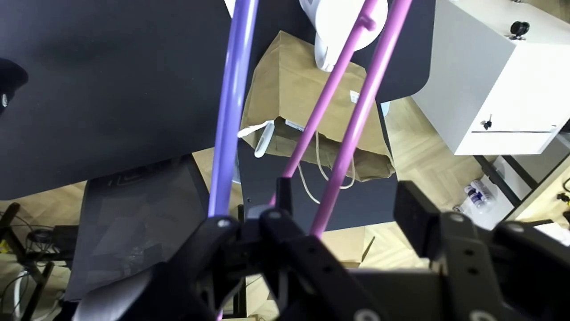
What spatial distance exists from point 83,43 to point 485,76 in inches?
48.29

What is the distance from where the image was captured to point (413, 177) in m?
2.217

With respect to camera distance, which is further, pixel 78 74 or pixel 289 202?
pixel 78 74

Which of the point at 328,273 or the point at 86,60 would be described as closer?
the point at 328,273

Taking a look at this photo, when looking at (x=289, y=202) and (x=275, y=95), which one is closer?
(x=289, y=202)

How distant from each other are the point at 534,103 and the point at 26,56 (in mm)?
1539

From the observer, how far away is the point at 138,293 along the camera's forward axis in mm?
821

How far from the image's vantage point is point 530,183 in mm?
1626

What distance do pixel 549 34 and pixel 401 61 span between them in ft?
2.399

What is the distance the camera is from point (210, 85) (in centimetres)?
79.8

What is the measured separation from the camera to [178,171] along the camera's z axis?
105.2 centimetres

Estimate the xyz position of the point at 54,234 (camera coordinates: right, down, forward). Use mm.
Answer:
(-1555, 485, 2191)

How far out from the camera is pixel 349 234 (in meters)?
2.046

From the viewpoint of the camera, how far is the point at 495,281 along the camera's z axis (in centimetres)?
8.3

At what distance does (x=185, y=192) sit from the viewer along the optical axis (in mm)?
1022

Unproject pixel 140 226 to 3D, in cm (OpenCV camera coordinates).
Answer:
(-45.9, 20.3, 102.9)

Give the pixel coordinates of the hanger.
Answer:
[358, 120]

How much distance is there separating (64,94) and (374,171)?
730mm
